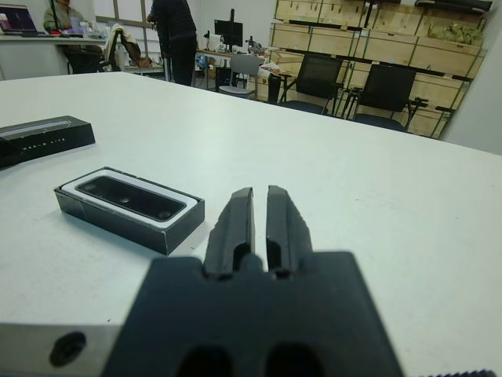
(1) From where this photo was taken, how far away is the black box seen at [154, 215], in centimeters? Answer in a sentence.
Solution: The depth is 16.6 centimetres.
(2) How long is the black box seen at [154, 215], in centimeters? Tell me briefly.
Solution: close to 10.9 centimetres
